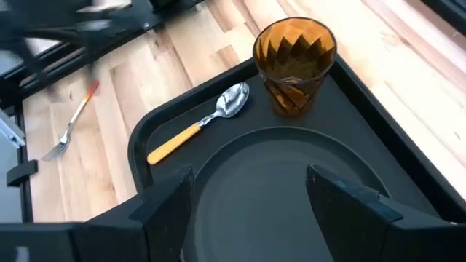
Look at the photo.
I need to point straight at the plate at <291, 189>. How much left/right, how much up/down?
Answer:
Right by 68 mm / down by 123 mm.
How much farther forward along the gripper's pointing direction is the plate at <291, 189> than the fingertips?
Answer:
About 169 mm.
